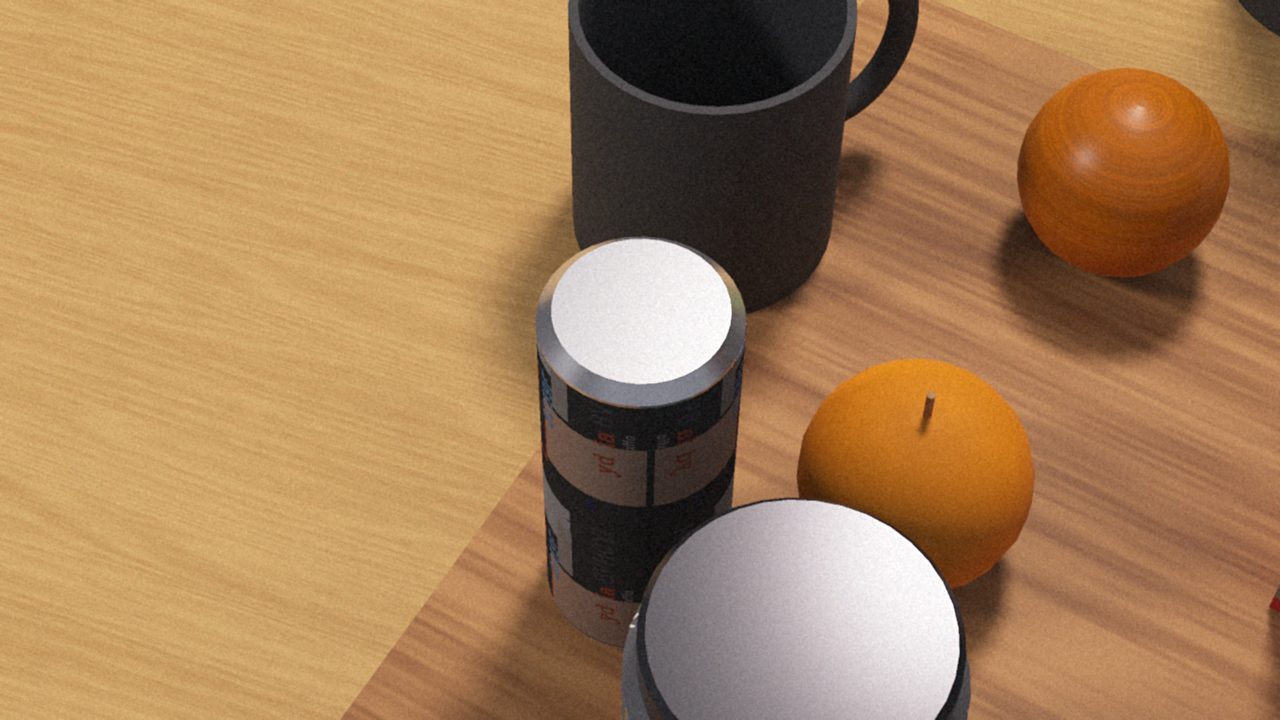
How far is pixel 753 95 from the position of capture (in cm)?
76.2

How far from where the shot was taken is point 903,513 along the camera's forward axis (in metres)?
0.63

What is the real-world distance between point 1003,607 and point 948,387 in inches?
2.94

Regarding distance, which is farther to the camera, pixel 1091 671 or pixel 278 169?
pixel 278 169

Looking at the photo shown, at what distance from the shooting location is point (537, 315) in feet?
1.87

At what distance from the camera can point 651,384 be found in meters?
0.55

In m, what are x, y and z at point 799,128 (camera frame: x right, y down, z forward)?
(0.047, -0.068, 0.668)

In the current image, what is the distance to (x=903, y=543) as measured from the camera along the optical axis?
1.766 feet

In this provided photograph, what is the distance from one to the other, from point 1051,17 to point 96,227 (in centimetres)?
34.2

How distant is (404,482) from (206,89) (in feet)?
0.59

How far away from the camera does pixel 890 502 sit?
0.63 m

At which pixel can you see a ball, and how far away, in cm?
[1123,172], 69.3 cm

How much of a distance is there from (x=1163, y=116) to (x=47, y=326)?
0.36 m

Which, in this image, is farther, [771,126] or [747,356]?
[747,356]

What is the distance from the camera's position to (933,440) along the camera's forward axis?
2.068ft

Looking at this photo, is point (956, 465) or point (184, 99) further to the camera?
point (184, 99)

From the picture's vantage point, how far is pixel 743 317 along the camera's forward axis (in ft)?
1.87

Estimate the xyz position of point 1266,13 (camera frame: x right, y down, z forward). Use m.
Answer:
(0.223, -0.123, 0.805)
